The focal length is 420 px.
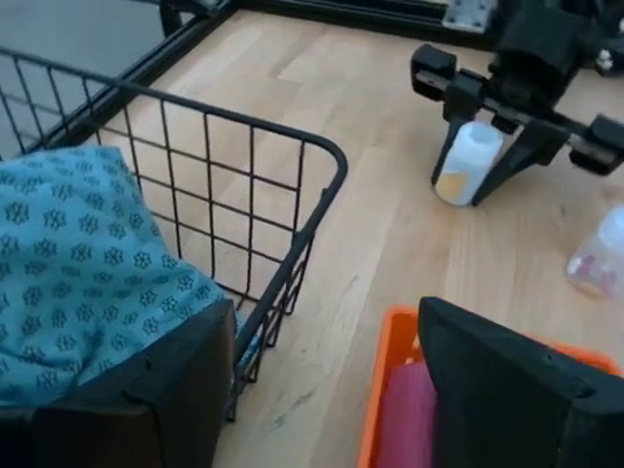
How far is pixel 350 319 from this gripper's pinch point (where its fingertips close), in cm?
17.4

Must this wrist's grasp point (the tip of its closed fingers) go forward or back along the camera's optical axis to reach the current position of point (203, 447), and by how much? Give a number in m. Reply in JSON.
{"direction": "back", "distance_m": 0.032}

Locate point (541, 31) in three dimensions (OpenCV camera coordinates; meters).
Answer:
(0.158, -0.140, 0.300)

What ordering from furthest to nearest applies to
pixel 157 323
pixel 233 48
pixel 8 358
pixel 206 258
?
pixel 233 48 > pixel 206 258 > pixel 157 323 > pixel 8 358

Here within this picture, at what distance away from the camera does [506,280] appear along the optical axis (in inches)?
11.94

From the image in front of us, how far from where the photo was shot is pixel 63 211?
0.187 meters

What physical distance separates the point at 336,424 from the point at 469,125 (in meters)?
0.230

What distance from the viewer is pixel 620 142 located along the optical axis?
0.305 metres

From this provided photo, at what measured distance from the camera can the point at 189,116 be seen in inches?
16.53

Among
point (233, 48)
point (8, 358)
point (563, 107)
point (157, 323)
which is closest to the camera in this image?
point (8, 358)

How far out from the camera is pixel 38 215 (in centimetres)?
18.0

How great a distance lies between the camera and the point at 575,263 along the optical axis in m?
0.303

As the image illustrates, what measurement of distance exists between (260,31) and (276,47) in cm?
4.8

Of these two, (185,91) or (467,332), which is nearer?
(467,332)

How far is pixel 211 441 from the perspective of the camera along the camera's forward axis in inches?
3.24

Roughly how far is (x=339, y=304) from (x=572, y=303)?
0.158 m

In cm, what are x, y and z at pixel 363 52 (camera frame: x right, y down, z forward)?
(6.1, -21.8, 51.2)

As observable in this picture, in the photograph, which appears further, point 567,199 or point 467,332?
point 567,199

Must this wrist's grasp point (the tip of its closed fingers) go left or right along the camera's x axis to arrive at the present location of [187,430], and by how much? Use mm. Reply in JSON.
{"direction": "left", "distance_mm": 25}

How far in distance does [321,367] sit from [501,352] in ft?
0.636

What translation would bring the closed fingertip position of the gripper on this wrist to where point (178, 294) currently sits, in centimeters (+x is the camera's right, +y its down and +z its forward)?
(-7.7, 1.3, 11.7)

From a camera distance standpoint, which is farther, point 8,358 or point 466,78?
point 466,78

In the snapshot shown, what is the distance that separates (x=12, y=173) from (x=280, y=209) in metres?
0.189

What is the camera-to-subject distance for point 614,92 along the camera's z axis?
1.528ft

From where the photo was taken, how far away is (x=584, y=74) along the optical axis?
48.9 cm

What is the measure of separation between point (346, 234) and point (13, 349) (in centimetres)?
22.2

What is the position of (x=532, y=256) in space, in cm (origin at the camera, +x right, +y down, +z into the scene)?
(16.1, 1.7, 31.7)
